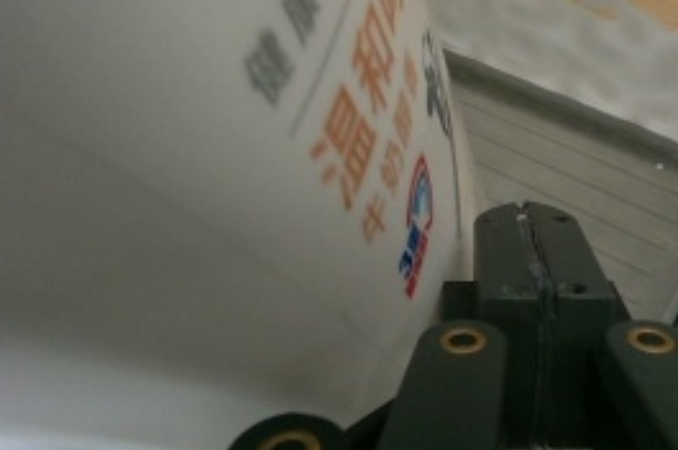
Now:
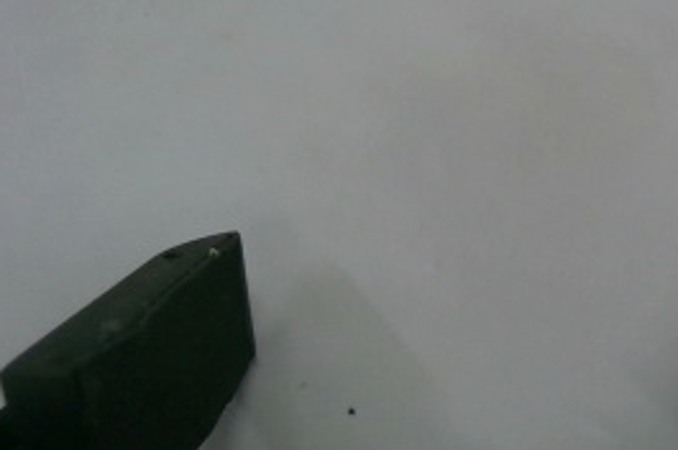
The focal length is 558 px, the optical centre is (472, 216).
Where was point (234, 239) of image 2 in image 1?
on the gripper
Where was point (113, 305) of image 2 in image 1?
on the gripper
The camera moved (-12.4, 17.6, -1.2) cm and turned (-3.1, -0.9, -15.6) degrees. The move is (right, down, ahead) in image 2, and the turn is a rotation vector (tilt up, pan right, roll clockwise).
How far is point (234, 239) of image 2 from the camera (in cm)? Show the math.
Match in image 1: it moves with the camera, so can't triangulate
Estimated depth ≈ 8.1 cm
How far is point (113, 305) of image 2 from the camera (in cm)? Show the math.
Match in image 1: it moves with the camera, so can't triangulate
Estimated depth ≈ 6.3 cm
